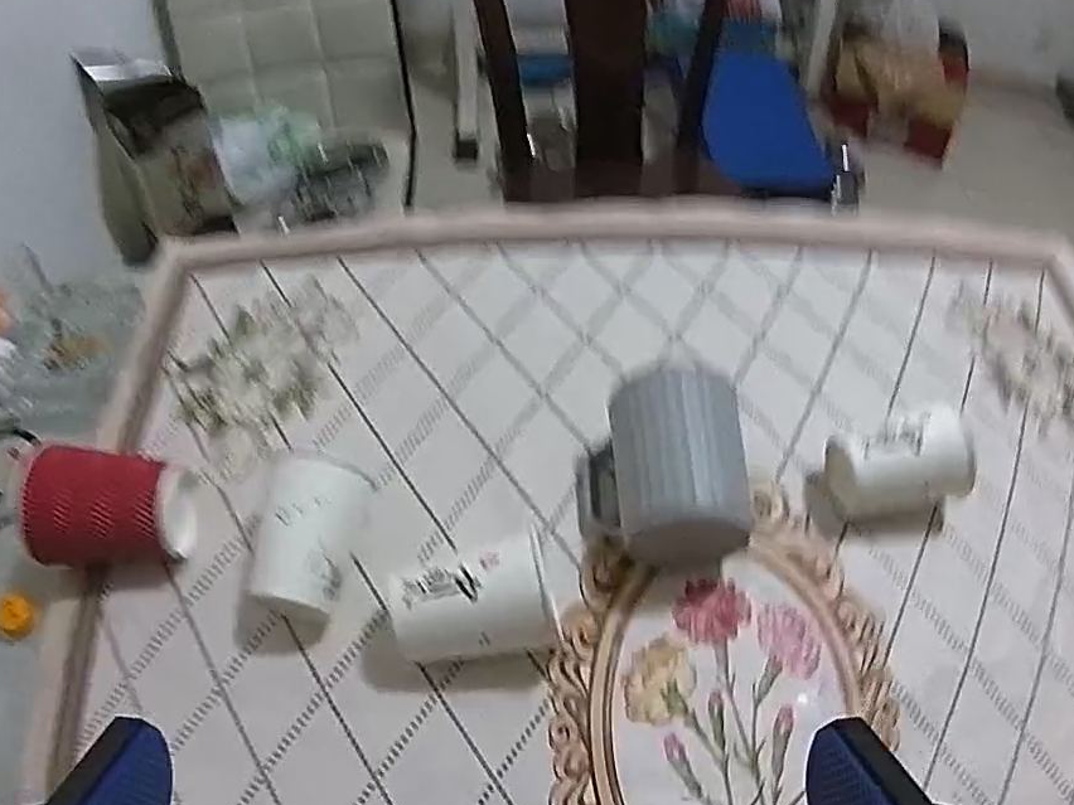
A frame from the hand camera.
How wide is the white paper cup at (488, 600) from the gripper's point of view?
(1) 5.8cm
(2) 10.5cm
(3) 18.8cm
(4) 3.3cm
(1)

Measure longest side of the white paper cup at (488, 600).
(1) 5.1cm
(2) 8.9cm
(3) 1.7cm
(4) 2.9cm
(2)

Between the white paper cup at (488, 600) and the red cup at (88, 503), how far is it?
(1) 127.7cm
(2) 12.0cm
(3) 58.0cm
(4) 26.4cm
(4)

